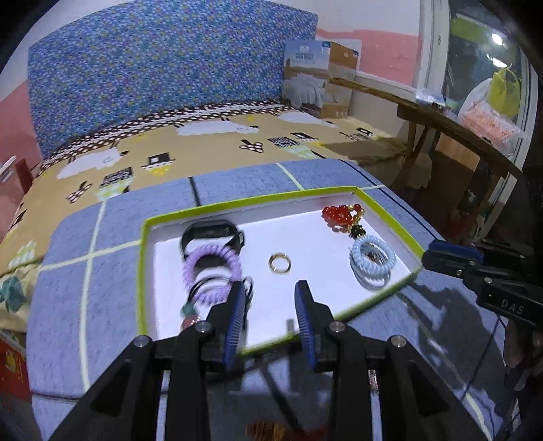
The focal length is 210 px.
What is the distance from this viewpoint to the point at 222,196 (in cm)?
28.3

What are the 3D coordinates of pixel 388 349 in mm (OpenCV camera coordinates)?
(46, 45, 62)

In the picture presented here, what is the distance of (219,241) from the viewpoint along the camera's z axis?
0.723 ft

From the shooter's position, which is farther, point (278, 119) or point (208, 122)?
point (278, 119)

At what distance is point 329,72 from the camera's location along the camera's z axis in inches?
34.65

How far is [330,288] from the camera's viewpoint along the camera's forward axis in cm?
18.7

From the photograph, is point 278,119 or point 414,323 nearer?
point 414,323

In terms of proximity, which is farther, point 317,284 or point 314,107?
point 314,107

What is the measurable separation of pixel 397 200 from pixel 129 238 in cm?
42.5

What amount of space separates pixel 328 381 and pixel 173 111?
1.323 m

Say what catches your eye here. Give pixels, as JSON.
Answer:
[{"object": "ring", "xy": [280, 263]}]

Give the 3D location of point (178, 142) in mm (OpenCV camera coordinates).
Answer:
(-320, -322, 644)

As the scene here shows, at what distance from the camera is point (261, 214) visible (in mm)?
246

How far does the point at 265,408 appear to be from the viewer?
107 mm

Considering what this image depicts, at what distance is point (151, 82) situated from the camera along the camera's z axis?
2.622 ft

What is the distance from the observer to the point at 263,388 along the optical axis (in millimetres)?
119

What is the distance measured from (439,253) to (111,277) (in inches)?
12.20

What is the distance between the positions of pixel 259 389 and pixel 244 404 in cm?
1.6
